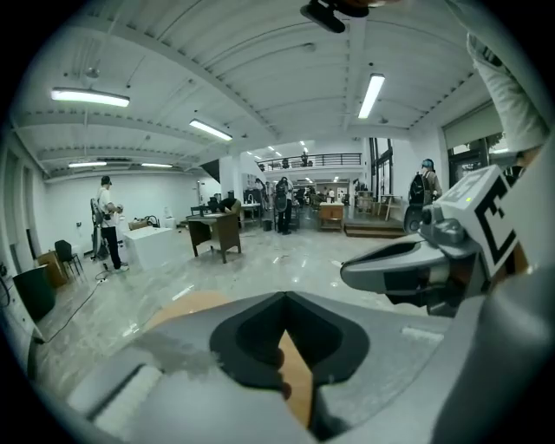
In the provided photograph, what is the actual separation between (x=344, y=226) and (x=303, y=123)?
2839mm

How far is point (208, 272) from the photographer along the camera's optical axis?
1656mm

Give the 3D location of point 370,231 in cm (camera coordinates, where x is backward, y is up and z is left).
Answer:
(-284.9, -10.7, -213.7)

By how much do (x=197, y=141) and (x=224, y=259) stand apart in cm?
322.4

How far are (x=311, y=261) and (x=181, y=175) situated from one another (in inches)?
244.73

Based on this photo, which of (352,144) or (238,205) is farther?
(352,144)

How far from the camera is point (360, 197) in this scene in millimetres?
4554

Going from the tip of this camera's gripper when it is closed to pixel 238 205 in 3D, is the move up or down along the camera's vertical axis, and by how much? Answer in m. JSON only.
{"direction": "up", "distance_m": 0.638}

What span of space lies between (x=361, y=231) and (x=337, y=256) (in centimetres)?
138.8

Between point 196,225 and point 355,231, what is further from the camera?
point 355,231

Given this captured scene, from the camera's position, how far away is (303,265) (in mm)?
1803

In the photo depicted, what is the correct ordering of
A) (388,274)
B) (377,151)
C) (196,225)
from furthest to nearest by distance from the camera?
(377,151), (196,225), (388,274)

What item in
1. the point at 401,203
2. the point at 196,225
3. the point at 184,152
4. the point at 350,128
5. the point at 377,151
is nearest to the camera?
the point at 196,225

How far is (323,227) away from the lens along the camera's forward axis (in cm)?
348.1

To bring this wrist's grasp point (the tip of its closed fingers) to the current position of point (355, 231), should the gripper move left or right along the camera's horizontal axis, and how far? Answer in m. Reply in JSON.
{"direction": "right", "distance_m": 1.769}

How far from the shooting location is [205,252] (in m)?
2.33

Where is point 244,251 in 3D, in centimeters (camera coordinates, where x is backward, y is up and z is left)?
(-234.0, -44.9, 69.1)

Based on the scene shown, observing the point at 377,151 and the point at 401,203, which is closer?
the point at 401,203

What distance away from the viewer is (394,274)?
9.4 cm

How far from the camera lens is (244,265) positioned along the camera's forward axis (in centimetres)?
186.0

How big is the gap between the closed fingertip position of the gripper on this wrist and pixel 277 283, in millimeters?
1463

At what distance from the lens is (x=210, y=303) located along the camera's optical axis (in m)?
0.58

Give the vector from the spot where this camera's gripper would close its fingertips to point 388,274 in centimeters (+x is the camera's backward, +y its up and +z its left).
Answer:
(1.1, 1.0, -8.9)

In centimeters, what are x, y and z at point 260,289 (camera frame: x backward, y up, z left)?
(-135.0, -67.5, 24.1)

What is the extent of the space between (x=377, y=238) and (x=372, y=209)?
222.3cm

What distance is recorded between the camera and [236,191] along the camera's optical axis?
13.449ft

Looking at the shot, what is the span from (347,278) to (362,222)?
3.72 meters
